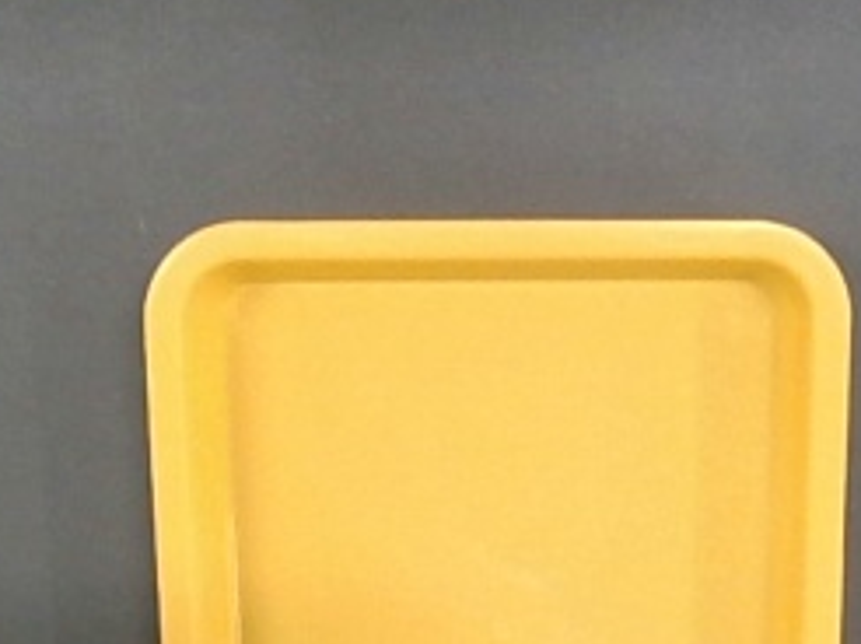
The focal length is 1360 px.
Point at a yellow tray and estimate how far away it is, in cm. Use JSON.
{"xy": [495, 484], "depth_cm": 55.0}
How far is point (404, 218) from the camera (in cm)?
53.4
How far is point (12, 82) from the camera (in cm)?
52.6
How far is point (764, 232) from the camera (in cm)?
50.8
